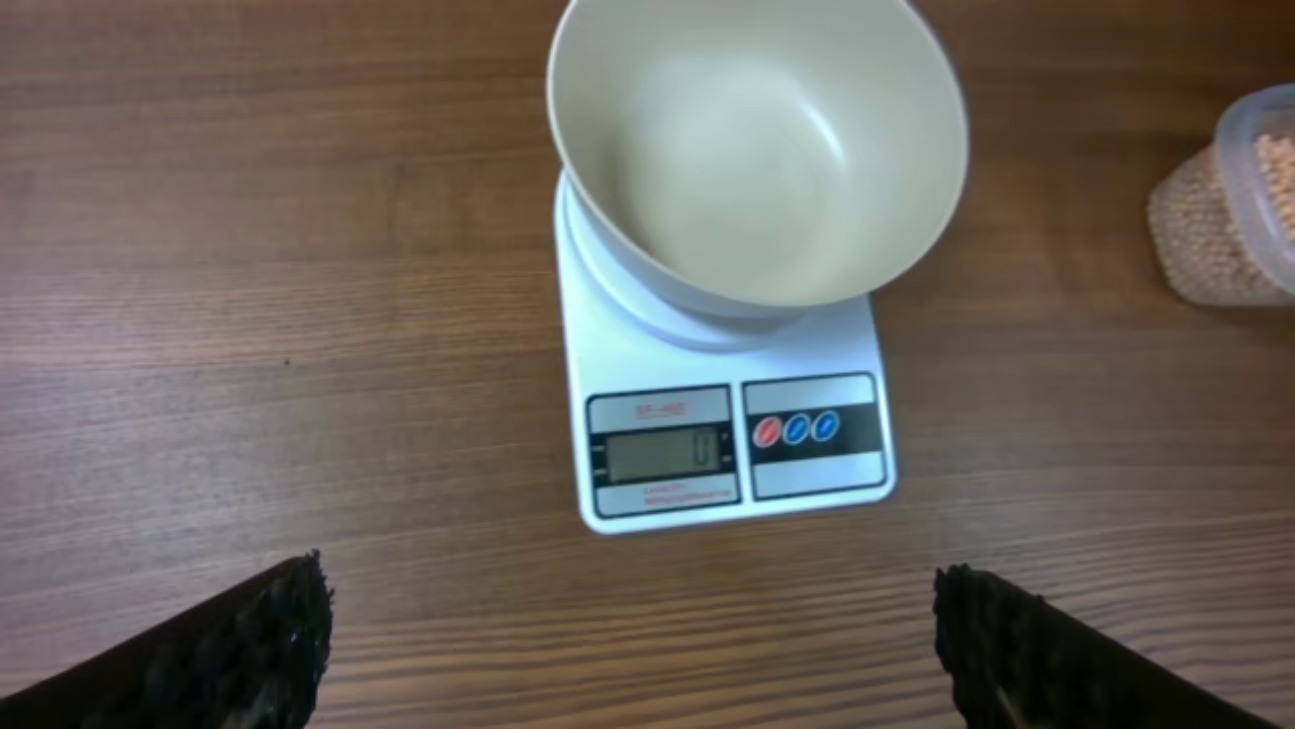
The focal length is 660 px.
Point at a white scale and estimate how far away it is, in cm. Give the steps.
Location: (731, 412)
Opposite edges: (568, 357), (874, 331)
Span in the image = sqrt((874 - 568)**2 + (357 - 331)**2) = 307 px
Actual span ~ 15.0 cm
Distance = focal length * actual span / span in the image = 660 * 15.0 / 307 = 32.2 cm
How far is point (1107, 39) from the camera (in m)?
0.425
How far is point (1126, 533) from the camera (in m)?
0.345
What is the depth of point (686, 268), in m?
0.302
